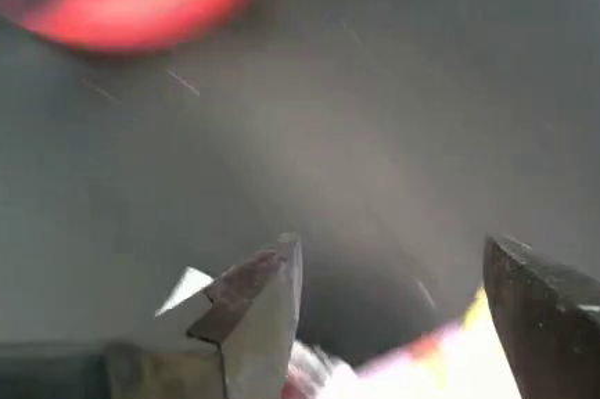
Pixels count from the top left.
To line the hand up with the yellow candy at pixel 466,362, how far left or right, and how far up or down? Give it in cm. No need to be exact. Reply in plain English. Move 4 centimetres right and 8 centimetres down to align with the yellow candy at pixel 466,362.
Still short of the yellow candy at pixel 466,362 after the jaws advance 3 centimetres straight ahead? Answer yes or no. Yes.
